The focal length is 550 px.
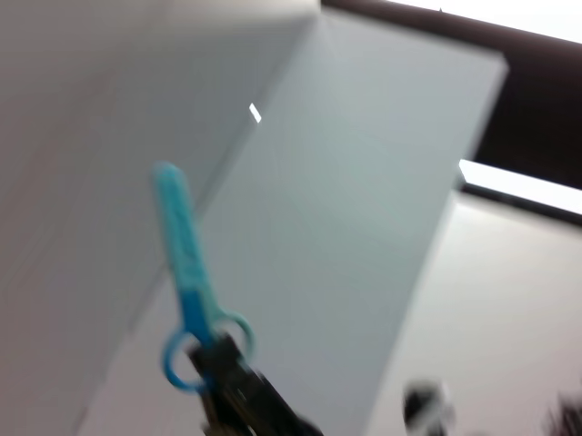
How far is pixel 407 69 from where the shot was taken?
109.1 cm

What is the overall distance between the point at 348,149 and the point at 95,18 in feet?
1.884

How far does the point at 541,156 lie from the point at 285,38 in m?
2.739

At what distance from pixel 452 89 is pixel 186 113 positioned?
556 mm

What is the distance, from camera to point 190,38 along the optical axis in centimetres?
69.9

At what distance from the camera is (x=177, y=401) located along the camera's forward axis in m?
0.853

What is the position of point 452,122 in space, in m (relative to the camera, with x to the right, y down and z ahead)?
(0.310, -0.182, 1.032)

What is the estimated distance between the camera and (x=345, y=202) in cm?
97.4

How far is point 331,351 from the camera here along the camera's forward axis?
869 mm

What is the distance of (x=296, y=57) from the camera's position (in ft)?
3.570

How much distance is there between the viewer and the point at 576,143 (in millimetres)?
3180

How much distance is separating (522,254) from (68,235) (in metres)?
2.361

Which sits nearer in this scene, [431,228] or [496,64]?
[431,228]

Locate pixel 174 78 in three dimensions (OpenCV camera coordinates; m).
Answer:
(-0.138, -0.178, 0.696)

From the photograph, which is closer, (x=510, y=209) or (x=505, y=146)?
(x=510, y=209)

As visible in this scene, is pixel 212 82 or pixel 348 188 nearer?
pixel 212 82

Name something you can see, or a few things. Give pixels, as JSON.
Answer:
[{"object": "blue scissors", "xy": [187, 273]}]

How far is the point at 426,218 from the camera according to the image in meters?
0.953
